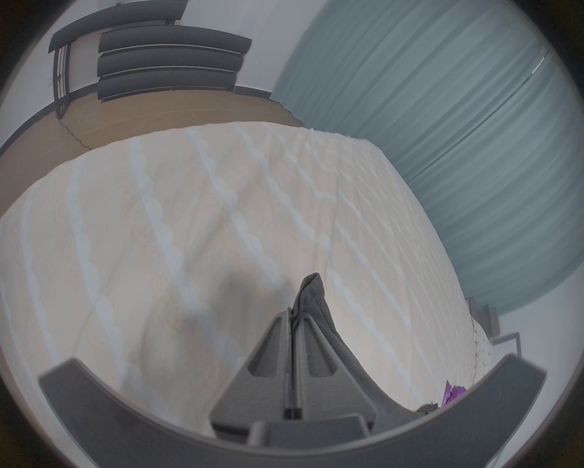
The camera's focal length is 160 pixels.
[request] Now find how far the point at column 359, row 94 is from the point at column 265, row 283. (in millimetres)
[reply] approx. 1563 mm
[request] Give me the range from the camera to the point at column 396, row 131. (in millimetres)
[reply] approx. 934 mm
[request] What distance separates the point at column 157, row 303 from the point at column 396, row 131? (in millimetres)
[reply] approx. 1492 mm
[request] Depth of the point at column 392, row 210 from the viewer? (in millimetres)
[reply] approx. 413 mm
[request] How far away from the viewer does the point at column 157, row 303 sit? (in millimetres)
[reply] approx. 90 mm
[request] which one closer to camera, the point at column 359, row 94 or the point at column 326, row 91?
[reply] the point at column 359, row 94
